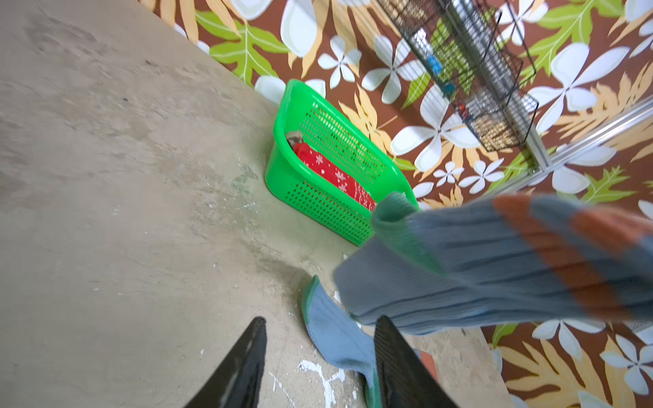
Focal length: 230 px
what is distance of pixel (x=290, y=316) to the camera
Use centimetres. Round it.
28 cm

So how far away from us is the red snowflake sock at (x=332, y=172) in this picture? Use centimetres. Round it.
43 cm

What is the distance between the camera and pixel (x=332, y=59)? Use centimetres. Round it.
52 cm

